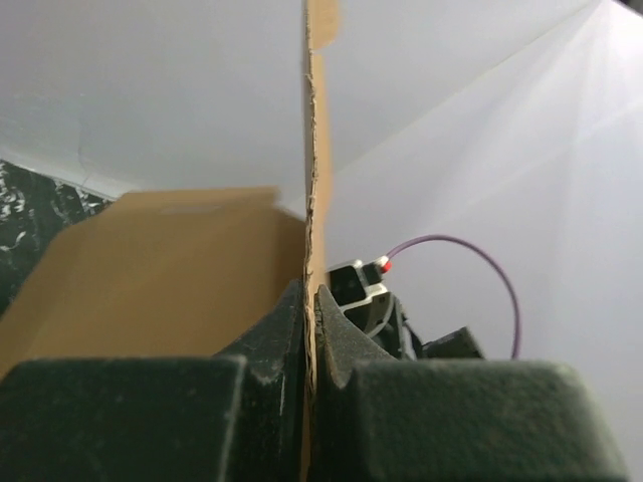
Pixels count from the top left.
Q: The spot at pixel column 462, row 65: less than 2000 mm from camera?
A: yes
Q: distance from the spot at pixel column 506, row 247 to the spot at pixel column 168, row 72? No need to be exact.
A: Around 644 mm, point to point.
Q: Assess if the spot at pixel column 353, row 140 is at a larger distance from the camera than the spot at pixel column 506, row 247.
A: yes
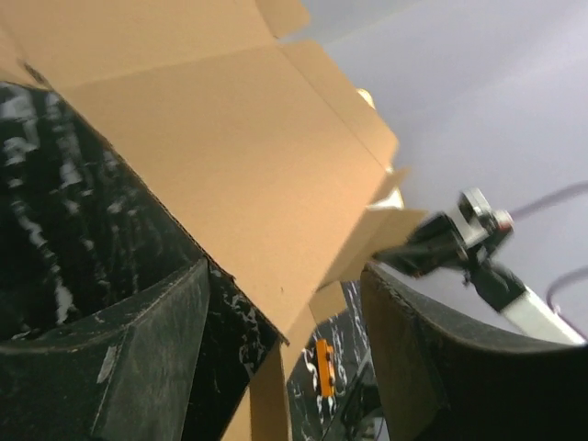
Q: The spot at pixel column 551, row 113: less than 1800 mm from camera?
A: yes
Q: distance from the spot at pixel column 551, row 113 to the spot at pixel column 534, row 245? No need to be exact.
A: Around 284 mm, point to point.
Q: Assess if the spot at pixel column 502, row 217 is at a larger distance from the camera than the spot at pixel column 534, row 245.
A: no
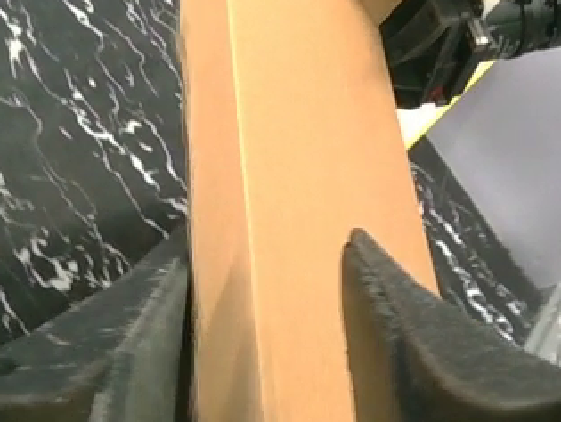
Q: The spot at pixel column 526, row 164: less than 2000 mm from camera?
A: yes
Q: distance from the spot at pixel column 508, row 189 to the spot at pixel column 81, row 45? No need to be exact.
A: Around 561 mm, point to point.
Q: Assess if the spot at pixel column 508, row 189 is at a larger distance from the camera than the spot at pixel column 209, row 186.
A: yes
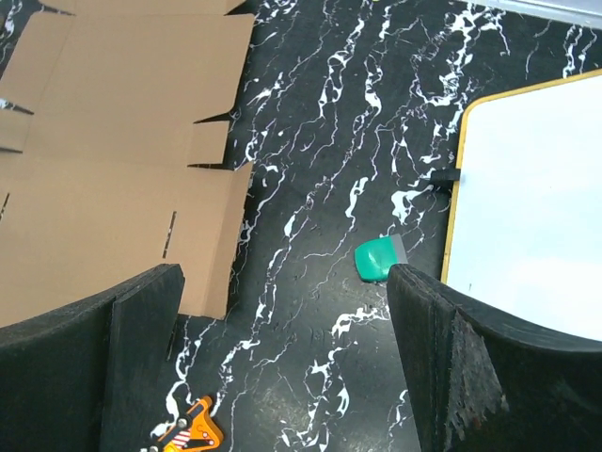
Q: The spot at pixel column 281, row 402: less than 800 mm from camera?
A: yes
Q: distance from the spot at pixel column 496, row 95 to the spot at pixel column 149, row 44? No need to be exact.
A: Around 474 mm, point to point.
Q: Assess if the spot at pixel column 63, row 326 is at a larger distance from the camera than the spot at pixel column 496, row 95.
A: no
